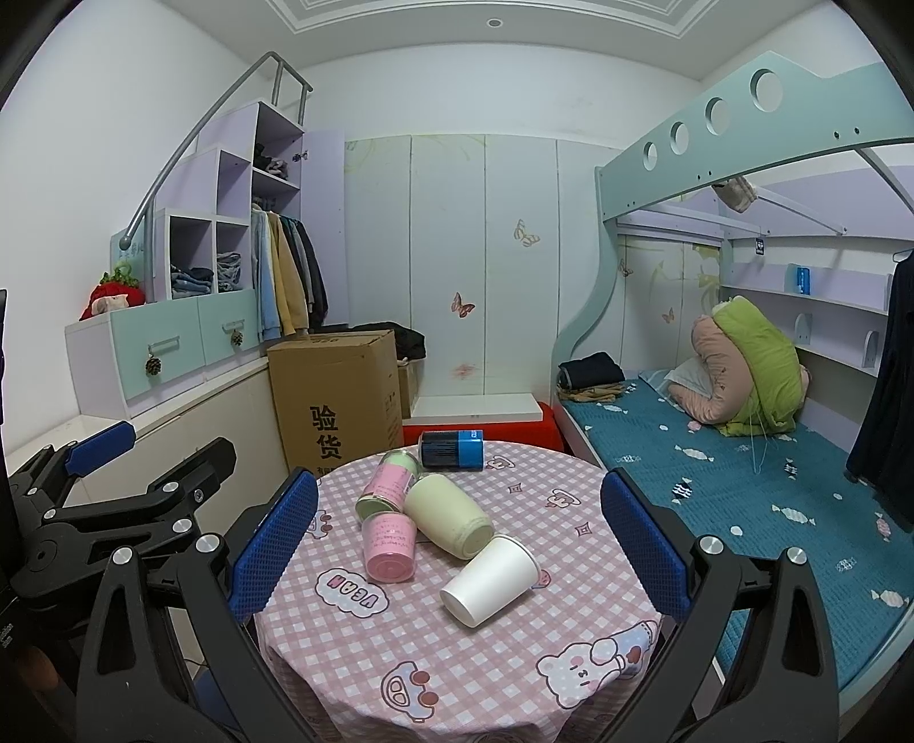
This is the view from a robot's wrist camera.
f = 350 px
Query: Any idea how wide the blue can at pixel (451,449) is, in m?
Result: 0.071m
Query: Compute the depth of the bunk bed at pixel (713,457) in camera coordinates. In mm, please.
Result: 1012mm
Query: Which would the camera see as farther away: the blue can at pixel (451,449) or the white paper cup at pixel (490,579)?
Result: the blue can
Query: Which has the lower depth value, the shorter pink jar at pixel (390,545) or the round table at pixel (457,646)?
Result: the round table
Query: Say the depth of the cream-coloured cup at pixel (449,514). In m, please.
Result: 0.387m
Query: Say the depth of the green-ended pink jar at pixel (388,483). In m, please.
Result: 0.456m
